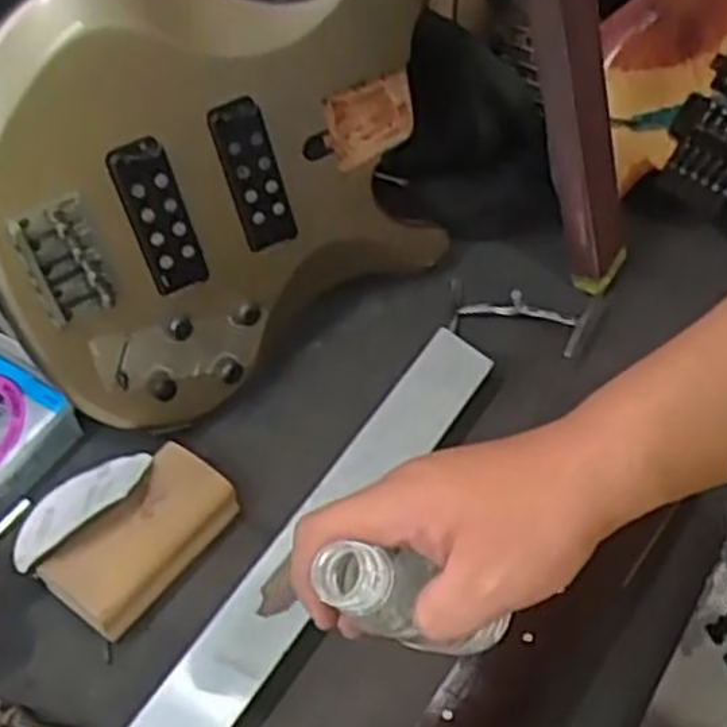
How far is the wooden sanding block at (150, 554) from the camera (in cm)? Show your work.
Opposite edges: (70, 611), (213, 467)
Actual size ≈ 14.3 cm
Size in pixels = sqrt((213 - 70)^2 + (611 - 467)^2) = 203 px
Focal length ≈ 940 px
Distance = focal length * actual size / size in pixels = 940 * 14.3 / 203 = 66.2 cm
